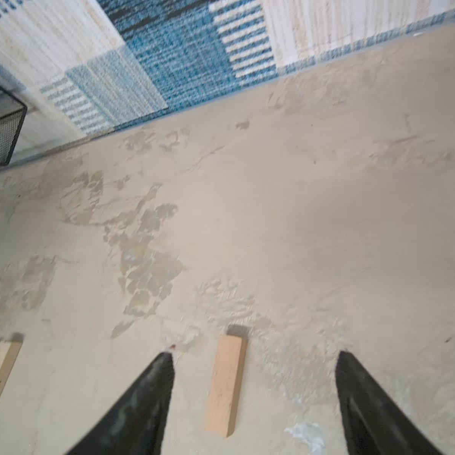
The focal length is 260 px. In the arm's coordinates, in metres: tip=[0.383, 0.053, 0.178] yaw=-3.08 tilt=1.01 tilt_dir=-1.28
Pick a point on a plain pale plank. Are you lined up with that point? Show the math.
Plain pale plank: at (222, 406)
Spot straight below the gripper: (312, 372)
Gap right in the image ≈ -0.085 m
Gap up in the image ≈ -0.025 m
Image right, in the arm's axes = (cos(yaw), sin(yaw)) = (cos(-3.08), sin(-3.08)) = (-0.998, -0.062)
Image up, in the arm's axes = (-sin(yaw), cos(yaw)) = (0.062, -0.998)
Move = gap right × image right + gap up × image up = -0.085 × (-0.998, -0.062) + (-0.025) × (0.062, -0.998) = (0.083, 0.030) m
New position = tip + move = (0.383, 0.053) + (0.083, 0.030) = (0.466, 0.083) m
Distance to move = √(0.083² + 0.030²) = 0.088 m
Lined up (within 0.02 m)? 0.088 ≥ 0.02, so no
